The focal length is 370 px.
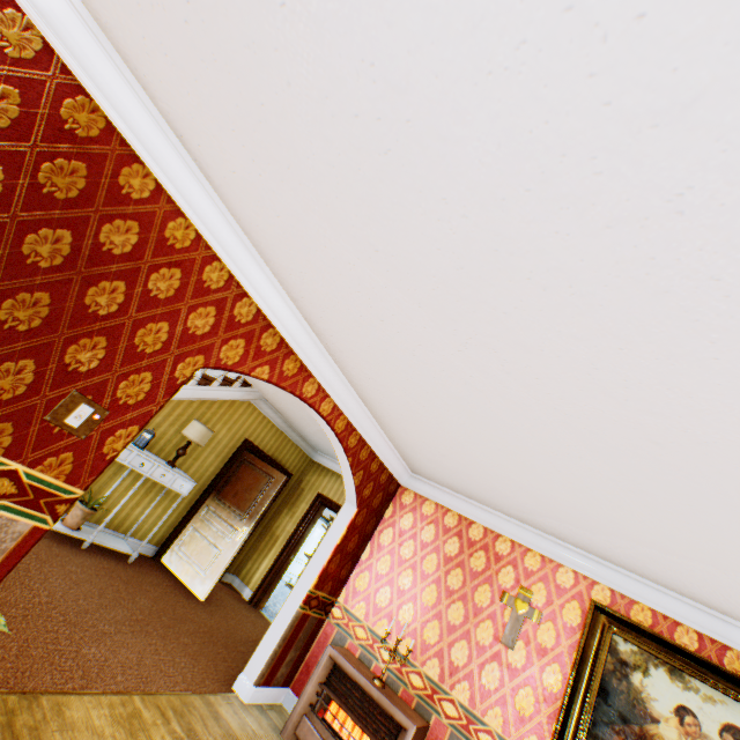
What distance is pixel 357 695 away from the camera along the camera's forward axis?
389 centimetres

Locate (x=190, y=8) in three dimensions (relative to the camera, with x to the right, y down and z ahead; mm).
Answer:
(-737, -1482, 1518)

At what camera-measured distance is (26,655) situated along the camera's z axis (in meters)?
2.76

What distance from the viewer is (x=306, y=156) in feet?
5.92

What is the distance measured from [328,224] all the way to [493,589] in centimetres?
444

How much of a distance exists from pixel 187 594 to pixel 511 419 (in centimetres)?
579

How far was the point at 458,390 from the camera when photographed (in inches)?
111

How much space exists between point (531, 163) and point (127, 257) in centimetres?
228

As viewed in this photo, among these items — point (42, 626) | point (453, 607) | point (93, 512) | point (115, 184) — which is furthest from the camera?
point (93, 512)

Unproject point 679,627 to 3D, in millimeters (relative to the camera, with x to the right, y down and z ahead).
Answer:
(3024, 2515, 3617)

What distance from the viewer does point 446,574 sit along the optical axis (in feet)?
15.3

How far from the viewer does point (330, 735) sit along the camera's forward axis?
372 cm

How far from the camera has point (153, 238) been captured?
2.37 m

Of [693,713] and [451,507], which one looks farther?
[451,507]

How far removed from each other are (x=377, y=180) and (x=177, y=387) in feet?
6.61

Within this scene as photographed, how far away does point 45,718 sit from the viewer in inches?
94.3

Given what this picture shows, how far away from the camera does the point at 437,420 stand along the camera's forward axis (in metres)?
3.49

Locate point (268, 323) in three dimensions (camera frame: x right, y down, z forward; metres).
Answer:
(-0.87, -0.40, 3.18)

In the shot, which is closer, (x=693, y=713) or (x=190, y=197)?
(x=190, y=197)

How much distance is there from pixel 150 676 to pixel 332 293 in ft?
12.7

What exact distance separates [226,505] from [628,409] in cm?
660

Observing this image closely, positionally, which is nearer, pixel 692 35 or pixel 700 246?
pixel 692 35

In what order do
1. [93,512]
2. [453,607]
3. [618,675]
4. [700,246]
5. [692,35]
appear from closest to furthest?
[692,35] → [700,246] → [618,675] → [453,607] → [93,512]
